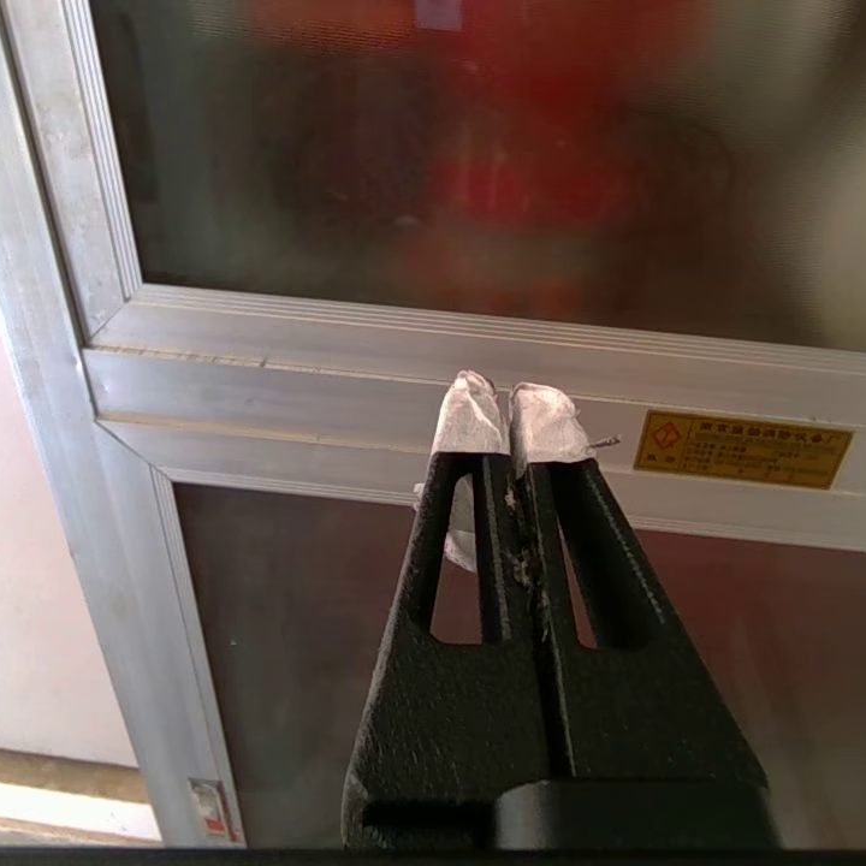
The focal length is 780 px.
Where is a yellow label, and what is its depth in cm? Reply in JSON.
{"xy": [742, 449], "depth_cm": 35.3}
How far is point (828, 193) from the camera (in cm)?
29.8
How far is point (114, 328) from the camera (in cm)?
35.9
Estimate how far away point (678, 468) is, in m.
0.362
